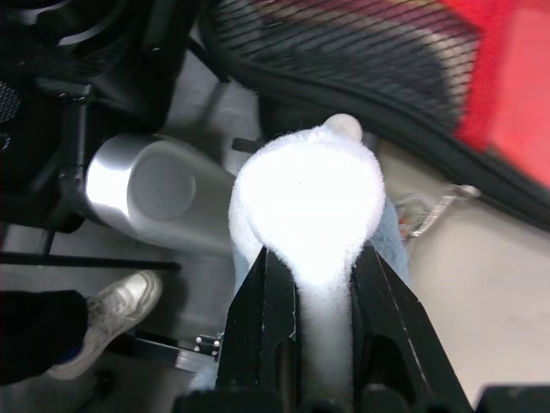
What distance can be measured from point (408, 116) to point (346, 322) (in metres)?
0.121

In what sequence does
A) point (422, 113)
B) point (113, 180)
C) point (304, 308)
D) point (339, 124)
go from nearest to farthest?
point (304, 308) < point (339, 124) < point (422, 113) < point (113, 180)

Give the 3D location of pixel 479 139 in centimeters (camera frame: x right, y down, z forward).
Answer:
(10.1, -3.2, 16.2)

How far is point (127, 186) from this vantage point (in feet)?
0.775

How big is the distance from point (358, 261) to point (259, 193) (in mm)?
29

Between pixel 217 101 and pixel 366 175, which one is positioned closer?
pixel 366 175

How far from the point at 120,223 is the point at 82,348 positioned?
0.526 m

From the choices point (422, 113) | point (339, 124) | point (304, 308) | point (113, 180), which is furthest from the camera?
point (113, 180)

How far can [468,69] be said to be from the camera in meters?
0.165

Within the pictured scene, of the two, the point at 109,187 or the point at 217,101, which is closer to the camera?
the point at 109,187

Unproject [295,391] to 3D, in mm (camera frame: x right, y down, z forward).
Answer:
(5, 35, 63)

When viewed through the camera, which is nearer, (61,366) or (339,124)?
(339,124)

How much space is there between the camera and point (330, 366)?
7.2 centimetres

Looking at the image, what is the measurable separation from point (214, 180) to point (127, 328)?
562mm

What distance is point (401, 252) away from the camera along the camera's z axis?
102 mm

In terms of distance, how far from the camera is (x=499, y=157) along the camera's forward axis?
16.1 cm

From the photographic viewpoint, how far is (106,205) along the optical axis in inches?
9.52

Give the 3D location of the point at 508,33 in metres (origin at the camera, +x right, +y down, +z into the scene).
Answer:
(0.117, -0.085, 0.165)

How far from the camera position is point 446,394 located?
5.6cm

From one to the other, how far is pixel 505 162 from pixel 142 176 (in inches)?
8.76

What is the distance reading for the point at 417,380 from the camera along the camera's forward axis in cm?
5.8

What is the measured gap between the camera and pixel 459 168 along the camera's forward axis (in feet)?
0.543

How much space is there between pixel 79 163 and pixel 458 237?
0.801 feet
